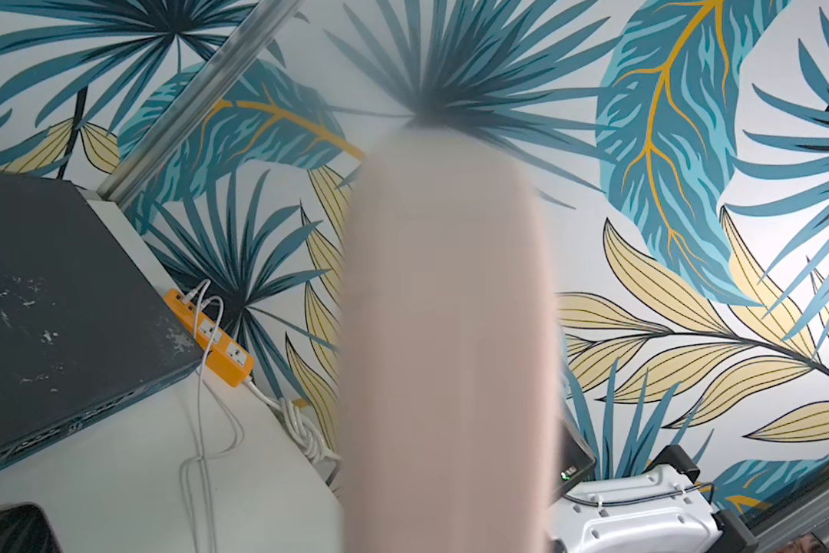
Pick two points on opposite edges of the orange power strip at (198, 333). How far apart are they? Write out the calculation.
True size ≈ 14.7 cm
Edges: (167, 305), (247, 376)
Size in the image = √((247 - 167)² + (376 - 305)²) = 107 px
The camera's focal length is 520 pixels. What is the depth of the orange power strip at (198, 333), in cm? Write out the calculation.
Depth = focal length · true size / size in the image = 520 · 14.7 / 107 = 71.4 cm
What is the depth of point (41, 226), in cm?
58.9
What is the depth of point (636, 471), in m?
0.786
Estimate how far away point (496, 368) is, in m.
0.064
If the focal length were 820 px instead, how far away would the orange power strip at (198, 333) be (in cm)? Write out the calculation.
Depth = focal length · true size / size in the image = 820 · 14.7 / 107 = 112.7 cm
